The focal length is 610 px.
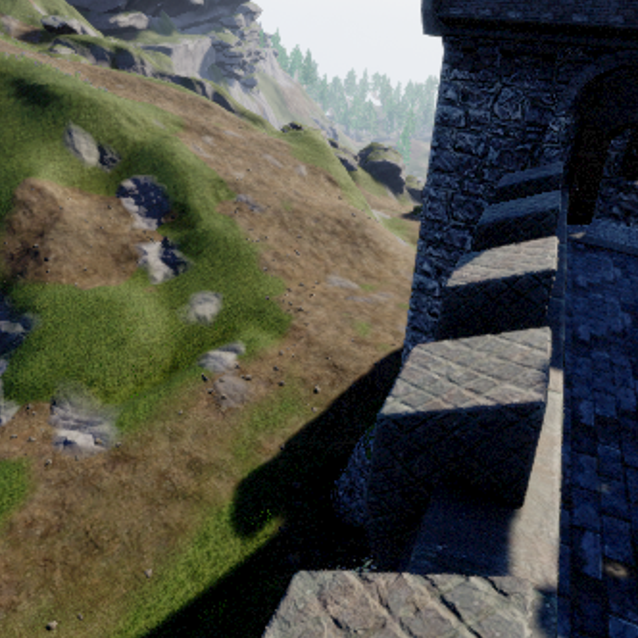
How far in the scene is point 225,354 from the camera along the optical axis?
2869cm

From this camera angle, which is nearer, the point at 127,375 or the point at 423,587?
the point at 423,587

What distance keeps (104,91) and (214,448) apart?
35174 millimetres

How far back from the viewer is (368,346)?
29.2 m

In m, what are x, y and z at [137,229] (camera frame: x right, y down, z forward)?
(-11.48, -5.80, 38.42)

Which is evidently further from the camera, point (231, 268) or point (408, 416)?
point (231, 268)

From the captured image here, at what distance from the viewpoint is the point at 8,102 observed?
142ft

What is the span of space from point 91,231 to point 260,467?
21551 mm

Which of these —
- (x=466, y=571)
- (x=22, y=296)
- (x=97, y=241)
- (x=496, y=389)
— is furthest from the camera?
(x=97, y=241)

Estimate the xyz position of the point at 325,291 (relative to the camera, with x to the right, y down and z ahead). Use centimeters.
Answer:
(38, -172, 3455)

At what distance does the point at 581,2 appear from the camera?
1288cm

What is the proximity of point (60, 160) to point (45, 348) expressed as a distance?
17.8 m

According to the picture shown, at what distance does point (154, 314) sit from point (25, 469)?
10.9m

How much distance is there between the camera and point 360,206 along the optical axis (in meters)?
47.4

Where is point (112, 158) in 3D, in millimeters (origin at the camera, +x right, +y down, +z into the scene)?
(-14845, -11662, 43043)

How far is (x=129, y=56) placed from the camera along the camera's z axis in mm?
63129

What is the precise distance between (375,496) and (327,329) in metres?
24.9

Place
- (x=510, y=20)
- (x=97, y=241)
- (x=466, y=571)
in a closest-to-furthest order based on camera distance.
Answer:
(x=466, y=571) < (x=510, y=20) < (x=97, y=241)

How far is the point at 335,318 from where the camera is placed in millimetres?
31615

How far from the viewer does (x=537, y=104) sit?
1461 cm

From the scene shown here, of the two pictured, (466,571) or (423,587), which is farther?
(466,571)

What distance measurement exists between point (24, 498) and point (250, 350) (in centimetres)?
1093

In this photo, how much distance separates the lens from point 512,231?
10063 mm
